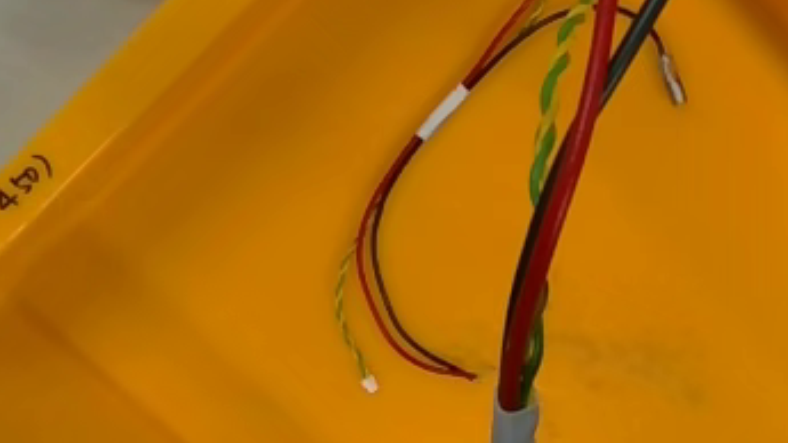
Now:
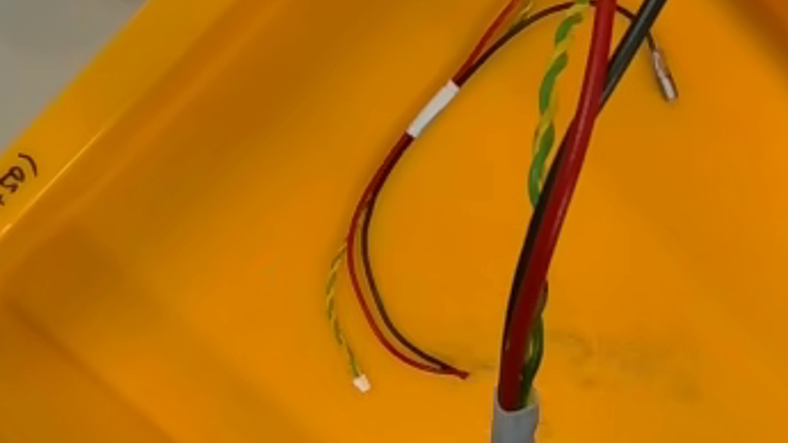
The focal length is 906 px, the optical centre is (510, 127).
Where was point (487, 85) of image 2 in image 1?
[497, 88]
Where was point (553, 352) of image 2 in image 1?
[557, 353]
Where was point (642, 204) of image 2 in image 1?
[650, 207]
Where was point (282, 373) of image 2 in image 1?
[290, 373]
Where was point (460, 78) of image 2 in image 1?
[470, 82]
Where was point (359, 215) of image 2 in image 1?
[368, 217]
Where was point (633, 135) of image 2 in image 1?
[641, 139]
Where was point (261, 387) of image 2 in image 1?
[269, 387]
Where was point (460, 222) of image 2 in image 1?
[468, 224]
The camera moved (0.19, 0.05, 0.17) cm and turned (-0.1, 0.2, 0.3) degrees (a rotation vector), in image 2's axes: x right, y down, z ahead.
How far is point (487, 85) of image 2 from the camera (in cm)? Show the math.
In image 1: (497, 88)
Lens distortion: small
Without the rotation = (497, 88) rotated by (0.1, -0.2, -0.3) degrees = (494, 86)
Disparity in x = 494 - 487 = 7 px, too small to triangulate
Depth by eye: about 29.9 cm
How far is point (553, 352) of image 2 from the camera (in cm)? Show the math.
In image 1: (557, 353)
Lens distortion: small
Without the rotation = (557, 353) rotated by (0.1, -0.2, -0.3) degrees = (555, 351)
Disparity in x = 555 - 553 = 2 px, too small to triangulate
Depth by eye: about 32.4 cm
